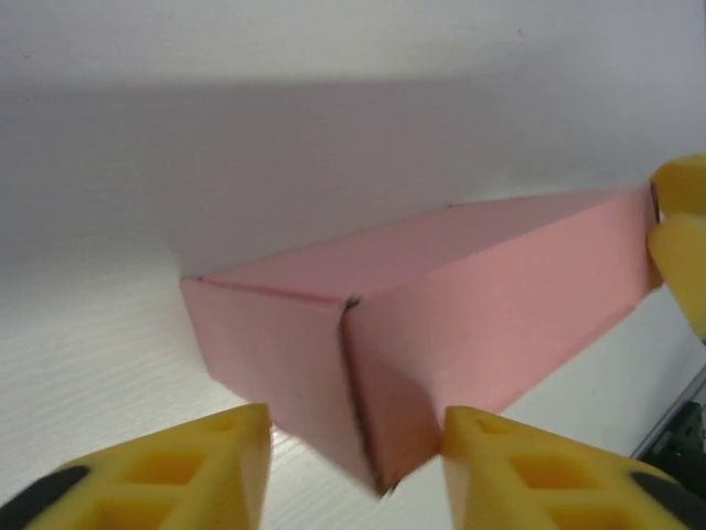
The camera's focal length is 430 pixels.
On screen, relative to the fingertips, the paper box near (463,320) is higher.
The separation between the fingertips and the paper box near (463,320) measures 0.035 m.
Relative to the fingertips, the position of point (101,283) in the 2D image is higher.
